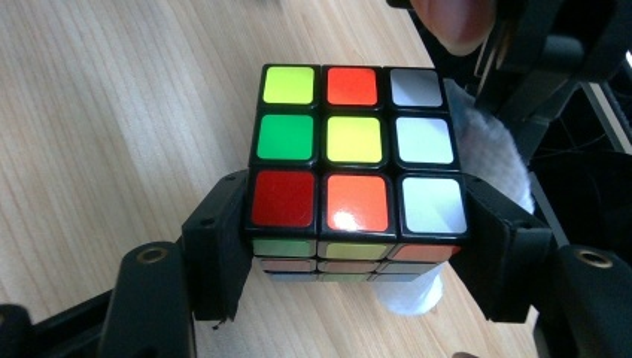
Question: If you scanned the image starting at its right edge, which would you reach last, the cube at pixel x=358, y=149 or the wipe?
Answer: the cube

Question: Shove the wipe away from the cube at pixel x=358, y=149: does it go right or left in this picture?
Answer: right

